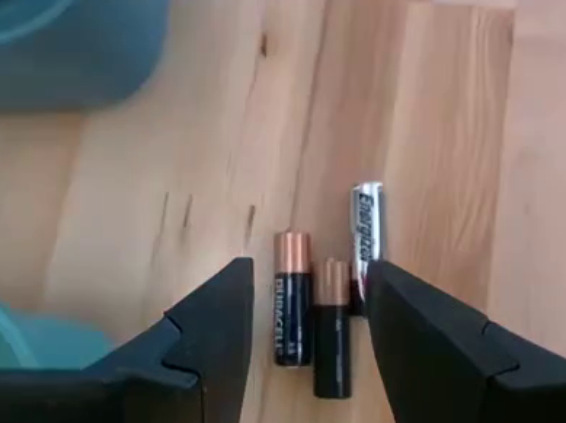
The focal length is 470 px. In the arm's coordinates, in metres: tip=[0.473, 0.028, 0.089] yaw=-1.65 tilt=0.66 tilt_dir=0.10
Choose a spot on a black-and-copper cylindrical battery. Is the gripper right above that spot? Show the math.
Black-and-copper cylindrical battery: pixel (293, 242)
Spot straight below the gripper: (324, 307)
Error right in the picture ≈ -0.011 m
Error up in the picture ≈ 0.024 m
Picture right, in the arm's axes = (cos(yaw), sin(yaw)) = (cos(-1.65), sin(-1.65)) = (-0.079, -0.997)
Picture up, in the arm's axes = (-sin(yaw), cos(yaw)) = (0.997, -0.079)
Move = error right × picture right + error up × picture up = -0.011 × (-0.079, -0.997) + 0.024 × (0.997, -0.079) = (0.025, 0.009) m
New position = tip + move = (0.473, 0.028) + (0.025, 0.009) = (0.498, 0.037) m
Length of the move = √(0.025² + 0.009²) = 0.027 m
Lined up (within 0.02 m)? 0.027 ≥ 0.02, so no
